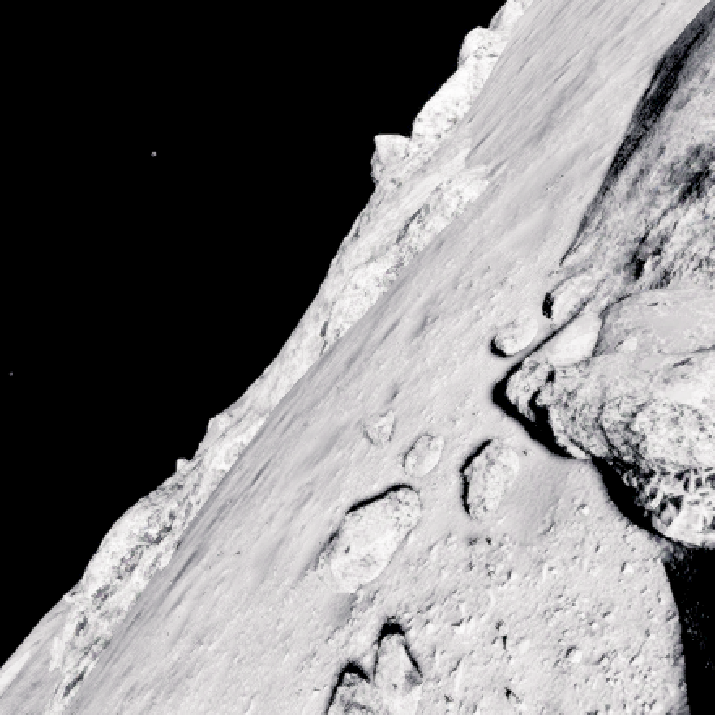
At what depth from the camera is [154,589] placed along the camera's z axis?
11.6 metres

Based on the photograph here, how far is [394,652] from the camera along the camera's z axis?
423 centimetres

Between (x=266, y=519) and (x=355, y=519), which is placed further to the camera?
(x=266, y=519)

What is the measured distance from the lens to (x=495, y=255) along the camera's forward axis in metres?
7.91

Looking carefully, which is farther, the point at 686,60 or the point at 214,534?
the point at 214,534

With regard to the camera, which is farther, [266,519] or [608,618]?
[266,519]

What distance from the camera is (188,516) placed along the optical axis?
579 inches

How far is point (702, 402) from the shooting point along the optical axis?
3329 millimetres

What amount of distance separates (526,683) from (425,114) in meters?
21.6

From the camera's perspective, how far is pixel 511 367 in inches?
228

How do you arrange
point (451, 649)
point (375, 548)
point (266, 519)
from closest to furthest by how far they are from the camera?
point (451, 649)
point (375, 548)
point (266, 519)

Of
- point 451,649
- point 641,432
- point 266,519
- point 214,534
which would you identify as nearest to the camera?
point 641,432

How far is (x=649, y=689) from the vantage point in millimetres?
3101

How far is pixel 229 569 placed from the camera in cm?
807

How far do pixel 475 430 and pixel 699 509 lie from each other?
247cm

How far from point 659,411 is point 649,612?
1.18m

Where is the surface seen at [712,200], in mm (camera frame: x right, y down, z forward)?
(3021, -1364, 4444)

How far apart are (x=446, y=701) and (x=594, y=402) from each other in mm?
2286

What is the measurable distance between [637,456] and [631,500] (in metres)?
0.46

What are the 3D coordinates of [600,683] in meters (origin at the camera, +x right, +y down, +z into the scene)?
(1.40, 1.85, 3.29)

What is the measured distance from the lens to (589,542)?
3.88m

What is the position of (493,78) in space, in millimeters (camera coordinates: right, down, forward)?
(5567, -11464, 20367)

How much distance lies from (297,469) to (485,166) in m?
8.13
